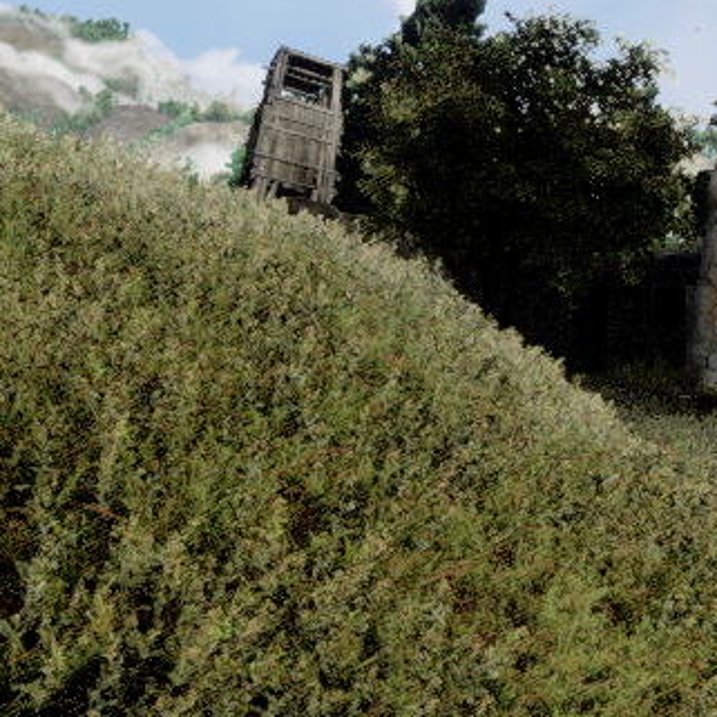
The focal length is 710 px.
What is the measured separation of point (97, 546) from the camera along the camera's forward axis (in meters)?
1.34

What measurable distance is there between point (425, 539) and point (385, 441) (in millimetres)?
352

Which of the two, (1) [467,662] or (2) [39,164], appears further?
(2) [39,164]

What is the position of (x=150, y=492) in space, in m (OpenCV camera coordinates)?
(-0.36, 0.23, 1.42)

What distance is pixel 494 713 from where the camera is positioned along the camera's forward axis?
4.38 feet

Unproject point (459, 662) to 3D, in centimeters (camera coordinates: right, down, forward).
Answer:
(19, 52, 130)

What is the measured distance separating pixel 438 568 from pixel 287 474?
1.19 ft

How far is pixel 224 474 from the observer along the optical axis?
5.32 ft

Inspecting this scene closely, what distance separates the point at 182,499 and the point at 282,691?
39 cm

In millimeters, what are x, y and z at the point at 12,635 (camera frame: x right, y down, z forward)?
(-468, 376, 1165)

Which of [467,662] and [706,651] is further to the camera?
[706,651]

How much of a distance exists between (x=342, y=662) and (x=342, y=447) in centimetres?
56

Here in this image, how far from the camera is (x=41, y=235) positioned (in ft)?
7.53

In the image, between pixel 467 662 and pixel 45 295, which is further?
pixel 45 295

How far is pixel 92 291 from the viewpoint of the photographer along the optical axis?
2.02m

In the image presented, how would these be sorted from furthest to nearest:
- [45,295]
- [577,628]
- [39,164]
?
[39,164]
[45,295]
[577,628]

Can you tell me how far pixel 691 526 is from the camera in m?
1.88

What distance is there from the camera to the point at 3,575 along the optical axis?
138 cm

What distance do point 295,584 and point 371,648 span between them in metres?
0.18

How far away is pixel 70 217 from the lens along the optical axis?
240cm

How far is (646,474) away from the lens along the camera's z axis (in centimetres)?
210

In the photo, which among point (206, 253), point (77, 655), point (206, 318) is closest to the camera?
point (77, 655)

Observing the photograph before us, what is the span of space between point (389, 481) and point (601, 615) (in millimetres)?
570
